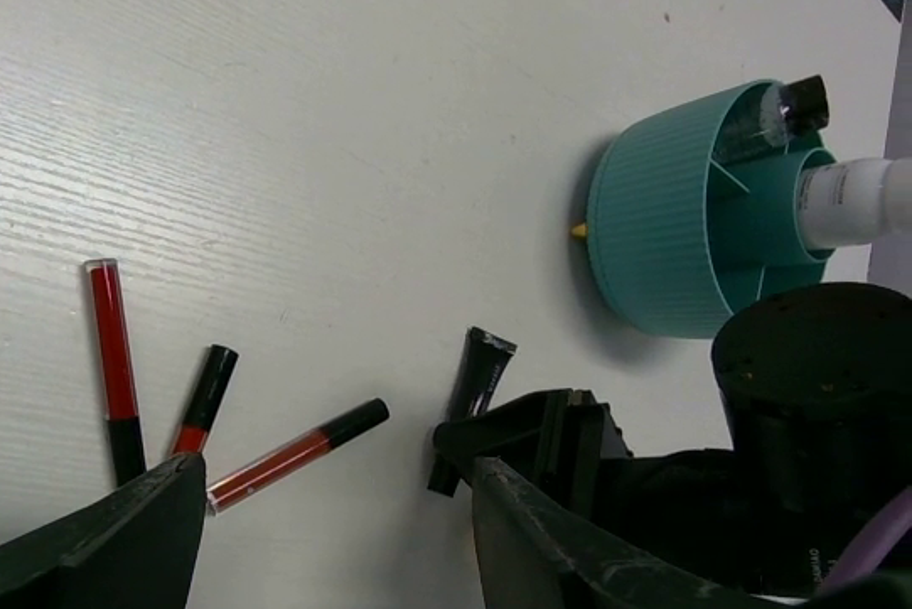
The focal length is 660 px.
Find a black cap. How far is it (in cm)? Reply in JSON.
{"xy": [804, 100], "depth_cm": 36.1}
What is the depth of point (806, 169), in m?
0.365
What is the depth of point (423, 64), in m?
0.359
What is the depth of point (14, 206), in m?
0.258
